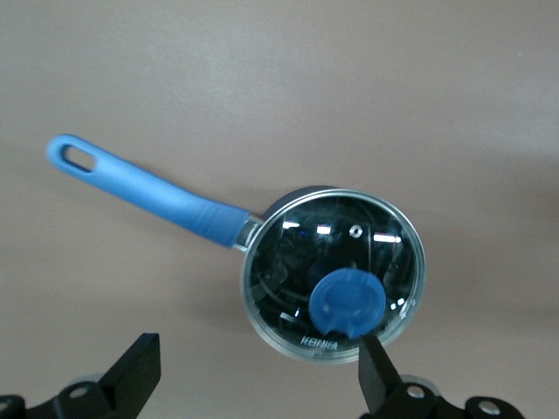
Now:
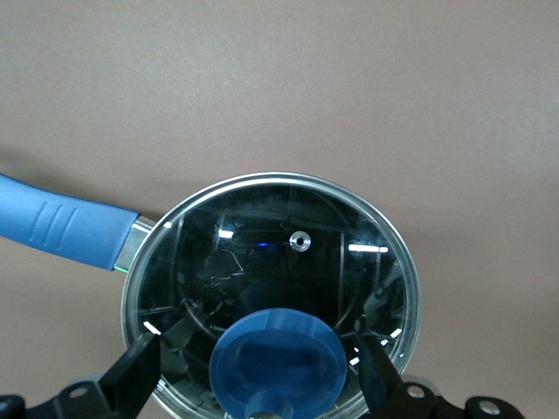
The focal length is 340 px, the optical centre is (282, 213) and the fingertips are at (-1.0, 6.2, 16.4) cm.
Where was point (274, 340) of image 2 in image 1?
[345, 287]
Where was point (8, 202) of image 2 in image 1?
[185, 202]
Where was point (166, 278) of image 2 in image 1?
[270, 253]
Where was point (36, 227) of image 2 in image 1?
[197, 219]
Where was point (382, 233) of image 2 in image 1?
[403, 227]
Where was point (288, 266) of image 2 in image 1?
[345, 247]
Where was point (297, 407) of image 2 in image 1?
[356, 326]
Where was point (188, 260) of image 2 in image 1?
[284, 242]
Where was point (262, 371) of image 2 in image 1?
[337, 306]
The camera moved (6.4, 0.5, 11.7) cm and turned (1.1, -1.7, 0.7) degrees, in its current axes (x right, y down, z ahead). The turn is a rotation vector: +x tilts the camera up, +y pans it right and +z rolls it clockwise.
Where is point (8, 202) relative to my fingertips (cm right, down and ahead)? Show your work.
Same point in image 1: (185, 202)
Lens distortion: small
With the camera's turn undone = (185, 202) rotated by (-1.1, 1.7, -0.7) degrees = (196, 210)
Parallax in x = 196 − 8 = 188 px
Pixels from centre = 196 − 282 = -86 px
Depth = (focal length × move right − pixels from centre × move ahead) / parallax = (340 × 6.4 − (-86) × 11.7) / 188 = (2176 − (-1006.2)) / 188 = 3182.2 / 188 = 16.9 cm
Right of the camera ≈ -13.8 cm
Down from the camera ≈ -0.6 cm
From the fingertips = (right, down, depth) − fingertips = (-13.8, -0.6, 16.9) − (-1.0, 6.2, 16.4) = (-12.8, -6.8, 0.5) cm
Between the fingers? no
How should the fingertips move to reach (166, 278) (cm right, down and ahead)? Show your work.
Same point in image 1: (270, 253)
Lens distortion: small
With the camera's turn undone = (270, 253) rotated by (-1.1, 1.7, -0.7) degrees = (281, 260)
Parallax in x = 281 − 166 = 115 px
Pixels from centre = 281 − 282 = -1 px
Depth = (focal length × move right − pixels from centre × move ahead) / parallax = (340 × 6.4 − (-1) × 11.7) / 115 = (2176 − (-11.7)) / 115 = 2187.7 / 115 = 19.0 cm
Right of the camera = (x − centre x) × depth / focal length = (166 − 282) × 19.0 / 340 = -6.5 cm
Down from the camera = (y − centre y) × depth / focal length = (278 − 213) × 19.0 / 340 = 3.6 cm
From the fingertips = (right, down, depth) − fingertips = (-6.5, 3.6, 19.0) − (-1.0, 6.2, 16.4) = (-5.5, -2.6, 2.6) cm
Between the fingers? no
